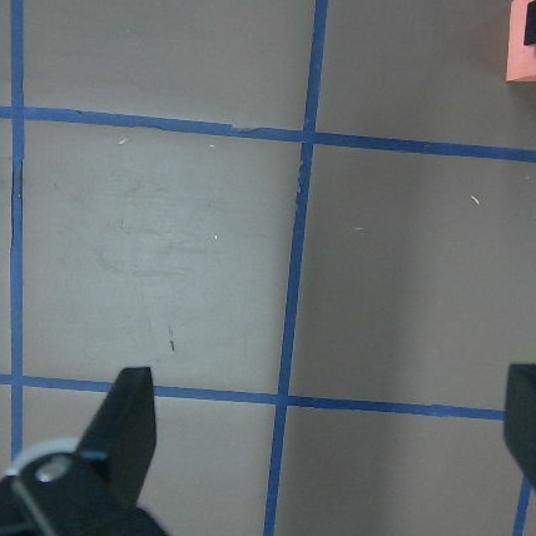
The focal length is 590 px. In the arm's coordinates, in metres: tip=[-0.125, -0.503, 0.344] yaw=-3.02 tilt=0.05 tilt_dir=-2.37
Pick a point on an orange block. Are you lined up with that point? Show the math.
Orange block: at (531, 63)
Where the gripper would land: (294, 207)
Gap right in the picture ≈ 0.177 m
Gap up in the picture ≈ 0.110 m
Picture right, in the arm's axes = (cos(yaw), sin(yaw)) = (cos(-3.02), sin(-3.02)) = (-0.993, -0.121)
Picture up, in the arm's axes = (-sin(yaw), cos(yaw)) = (0.121, -0.993)
Move = gap right · picture right + gap up · picture up = 0.177 · (-0.993, -0.121) + 0.110 · (0.121, -0.993) = (-0.162, -0.131) m
Goal = tip + move = (-0.125, -0.503) + (-0.162, -0.131) = (-0.287, -0.634) m
Distance to move = √((-0.162)² + (-0.131)²) = 0.208 m
Lined up (within 0.02 m)? 0.208 ≥ 0.02, so no
